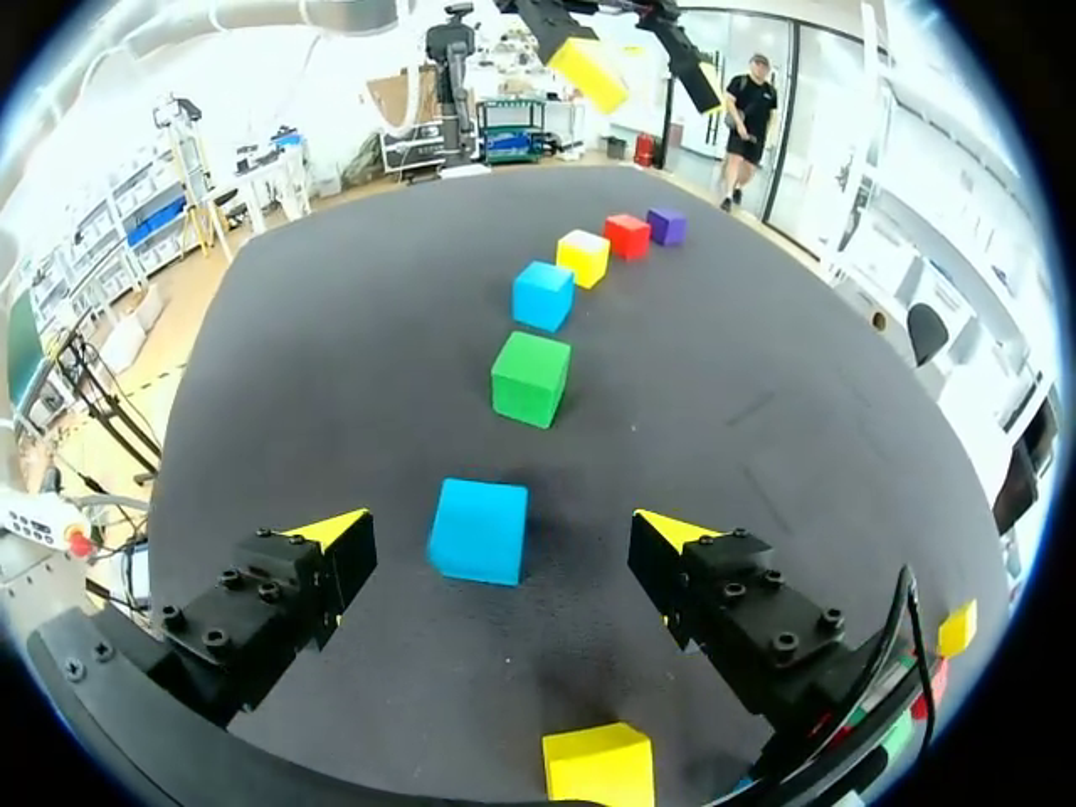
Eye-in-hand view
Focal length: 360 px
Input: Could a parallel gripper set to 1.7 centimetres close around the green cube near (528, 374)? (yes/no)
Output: no
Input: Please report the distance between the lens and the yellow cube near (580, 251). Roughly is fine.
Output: 24 centimetres
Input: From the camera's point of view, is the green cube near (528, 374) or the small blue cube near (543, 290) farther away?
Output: the small blue cube
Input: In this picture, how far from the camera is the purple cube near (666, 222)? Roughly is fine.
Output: 30 centimetres
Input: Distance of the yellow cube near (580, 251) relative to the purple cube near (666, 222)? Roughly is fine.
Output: 13 centimetres
